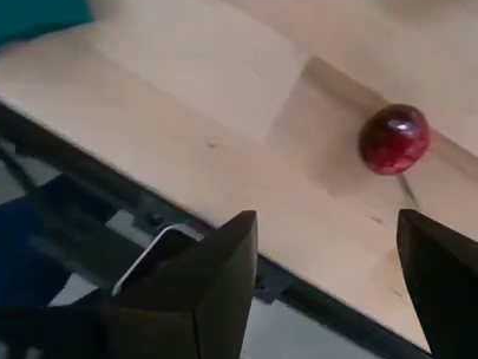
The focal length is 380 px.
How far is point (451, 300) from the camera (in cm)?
7.6
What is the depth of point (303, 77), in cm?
13.3
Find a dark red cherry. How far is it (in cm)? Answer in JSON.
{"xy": [394, 138], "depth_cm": 11.8}
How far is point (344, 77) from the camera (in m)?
0.130
